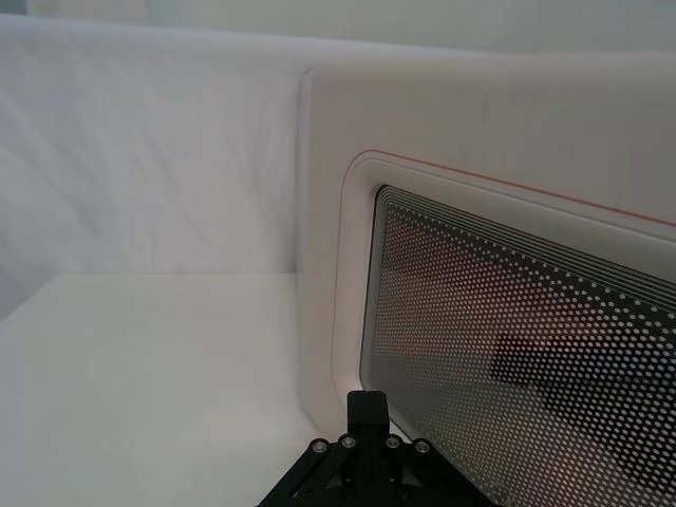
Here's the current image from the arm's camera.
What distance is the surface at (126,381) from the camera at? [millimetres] Somewhere near 354 millimetres.
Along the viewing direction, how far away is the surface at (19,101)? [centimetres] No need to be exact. It's 44 centimetres away.
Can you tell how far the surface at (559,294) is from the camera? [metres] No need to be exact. Around 0.15 metres.
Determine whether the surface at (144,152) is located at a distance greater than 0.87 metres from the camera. No.
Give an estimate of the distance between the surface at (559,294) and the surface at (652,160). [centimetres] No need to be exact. Looks like 5 centimetres.
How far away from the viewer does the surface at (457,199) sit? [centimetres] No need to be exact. That's 17 centimetres.
